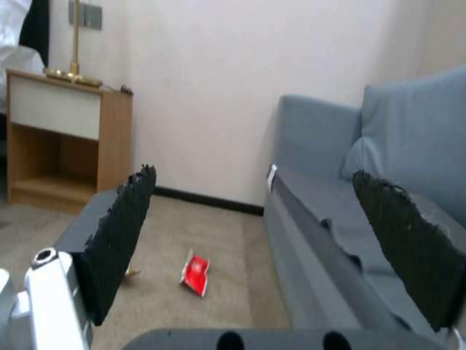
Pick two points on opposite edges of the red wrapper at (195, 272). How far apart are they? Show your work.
Physical span ≈ 9.6 cm
Edge pixels: (183, 268), (207, 277)
Span in pixels = √((207 − 183)² + (277 − 268)²) = 26 px
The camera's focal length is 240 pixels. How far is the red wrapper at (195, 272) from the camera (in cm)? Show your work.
Distance = focal length × physical span ÷ span in pixels = 240 × 9.6 ÷ 26 = 88.6 cm
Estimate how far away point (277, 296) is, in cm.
87.5
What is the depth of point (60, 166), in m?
1.316
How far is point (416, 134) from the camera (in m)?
0.924
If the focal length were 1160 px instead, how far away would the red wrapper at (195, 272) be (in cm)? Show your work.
Distance = focal length × physical span ÷ span in pixels = 1160 × 9.6 ÷ 26 = 428.3 cm
